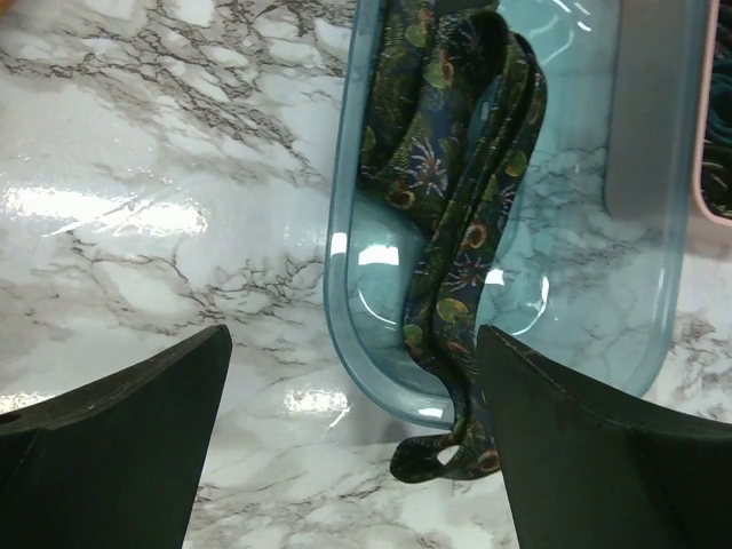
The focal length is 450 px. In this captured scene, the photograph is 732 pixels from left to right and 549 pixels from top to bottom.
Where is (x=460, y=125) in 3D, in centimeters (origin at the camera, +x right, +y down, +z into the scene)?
(5.8, -9.8, 28.2)

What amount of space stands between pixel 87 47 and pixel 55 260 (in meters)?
0.12

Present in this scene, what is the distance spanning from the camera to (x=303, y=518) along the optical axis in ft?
0.96

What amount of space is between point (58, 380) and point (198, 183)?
131 mm

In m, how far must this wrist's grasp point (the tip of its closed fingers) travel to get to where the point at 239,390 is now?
0.15

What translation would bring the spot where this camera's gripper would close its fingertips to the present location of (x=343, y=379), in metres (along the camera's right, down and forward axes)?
(-0.011, 0.047, 0.150)

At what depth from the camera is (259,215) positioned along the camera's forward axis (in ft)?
0.90

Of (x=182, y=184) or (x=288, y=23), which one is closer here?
(x=182, y=184)

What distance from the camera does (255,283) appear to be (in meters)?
0.28

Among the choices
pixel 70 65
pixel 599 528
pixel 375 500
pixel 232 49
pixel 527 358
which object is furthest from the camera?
pixel 375 500

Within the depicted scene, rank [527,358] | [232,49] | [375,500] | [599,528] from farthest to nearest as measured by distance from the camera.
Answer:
[375,500] → [232,49] → [527,358] → [599,528]

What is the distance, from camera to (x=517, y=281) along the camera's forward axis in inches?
13.87

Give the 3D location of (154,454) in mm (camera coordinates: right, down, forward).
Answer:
(-48, 39, 99)

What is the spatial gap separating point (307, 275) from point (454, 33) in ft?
0.57

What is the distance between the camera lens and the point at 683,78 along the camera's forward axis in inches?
12.36

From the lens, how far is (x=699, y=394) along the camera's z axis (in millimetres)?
444

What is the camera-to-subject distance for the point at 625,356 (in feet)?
1.32

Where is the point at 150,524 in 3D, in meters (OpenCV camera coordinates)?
(-0.048, 0.053, 0.097)

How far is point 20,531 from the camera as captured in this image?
65mm

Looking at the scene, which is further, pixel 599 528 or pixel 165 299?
pixel 165 299

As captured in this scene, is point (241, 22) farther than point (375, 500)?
No

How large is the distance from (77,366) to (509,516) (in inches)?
12.92

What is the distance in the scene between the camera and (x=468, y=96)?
0.28 metres

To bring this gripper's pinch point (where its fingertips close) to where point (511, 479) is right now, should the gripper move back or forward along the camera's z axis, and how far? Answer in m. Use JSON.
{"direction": "back", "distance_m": 0.034}

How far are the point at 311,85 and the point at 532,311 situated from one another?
0.24 meters

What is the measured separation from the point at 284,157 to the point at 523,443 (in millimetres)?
227

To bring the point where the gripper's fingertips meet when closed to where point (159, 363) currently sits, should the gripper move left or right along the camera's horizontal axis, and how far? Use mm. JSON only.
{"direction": "left", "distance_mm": 44}
